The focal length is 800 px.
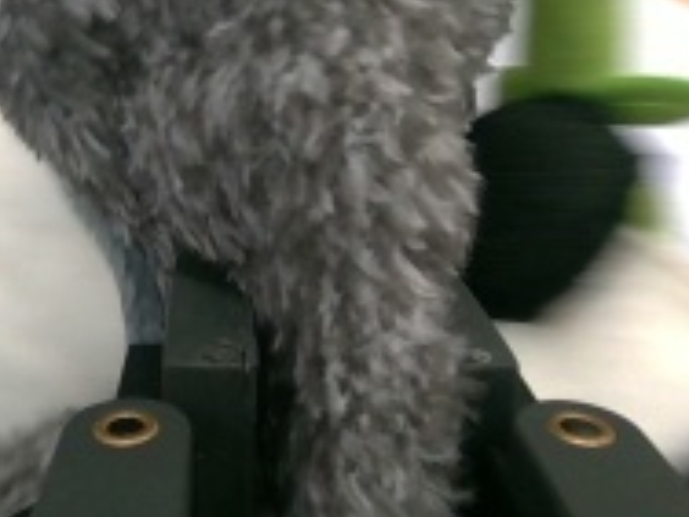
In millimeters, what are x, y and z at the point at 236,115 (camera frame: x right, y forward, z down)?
(-11, 82, -15)

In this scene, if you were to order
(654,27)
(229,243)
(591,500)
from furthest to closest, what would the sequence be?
(654,27)
(229,243)
(591,500)

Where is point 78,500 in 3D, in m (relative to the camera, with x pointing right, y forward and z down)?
(-0.021, 0.060, 0.019)

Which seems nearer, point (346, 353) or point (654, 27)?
point (346, 353)

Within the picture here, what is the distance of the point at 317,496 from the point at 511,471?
0.018 metres

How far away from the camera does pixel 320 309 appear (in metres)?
0.077

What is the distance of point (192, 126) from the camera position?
0.280 ft

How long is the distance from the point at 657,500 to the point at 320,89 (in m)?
0.047

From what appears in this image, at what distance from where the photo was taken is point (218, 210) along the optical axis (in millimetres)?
86

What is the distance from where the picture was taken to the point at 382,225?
7.8 cm

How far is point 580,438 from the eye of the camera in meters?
0.075

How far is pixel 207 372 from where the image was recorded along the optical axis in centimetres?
7.7

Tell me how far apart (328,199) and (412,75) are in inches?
0.64

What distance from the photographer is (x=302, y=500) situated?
7.6 centimetres

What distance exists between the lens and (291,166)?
7.9 cm

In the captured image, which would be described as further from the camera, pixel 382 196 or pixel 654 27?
pixel 654 27
